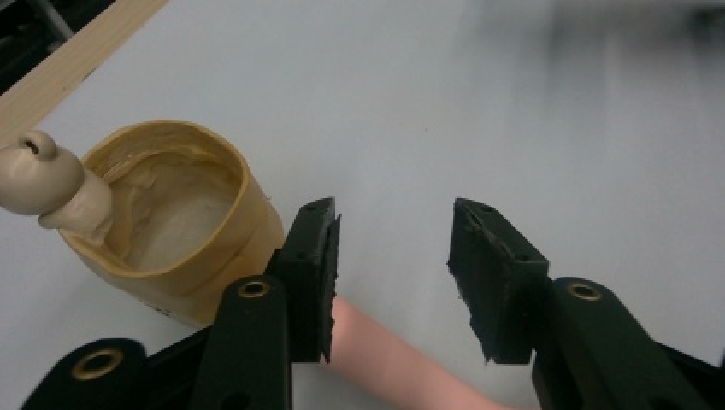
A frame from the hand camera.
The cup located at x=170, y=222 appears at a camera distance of 19.8 cm.
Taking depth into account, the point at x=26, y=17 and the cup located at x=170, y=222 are 200.3 cm apart.
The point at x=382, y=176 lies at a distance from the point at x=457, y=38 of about 15.4 cm.
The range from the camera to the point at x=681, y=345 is 17.3 cm.
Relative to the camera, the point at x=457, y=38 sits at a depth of 30.6 cm.
